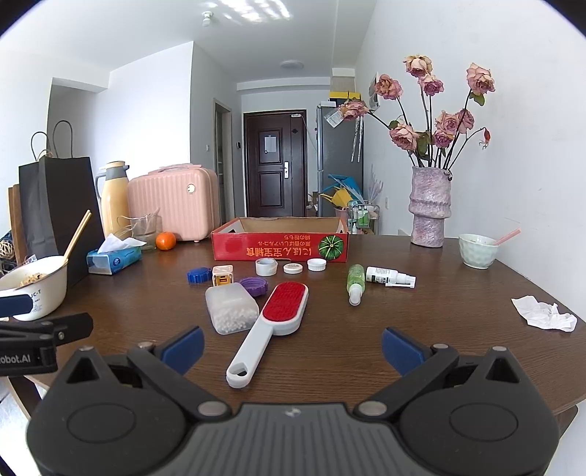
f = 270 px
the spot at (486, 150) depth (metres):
0.65
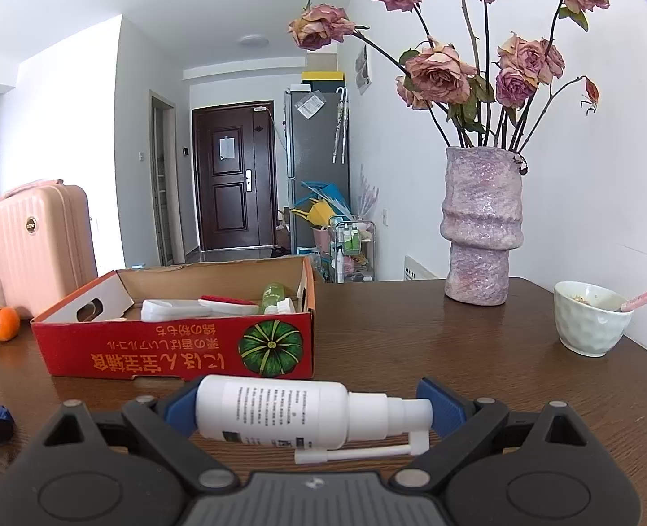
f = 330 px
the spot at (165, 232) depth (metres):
3.66
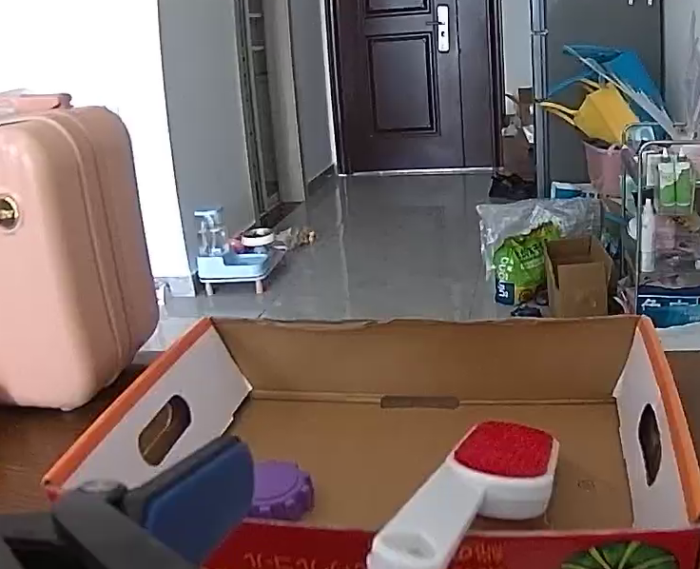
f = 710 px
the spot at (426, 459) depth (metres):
0.46
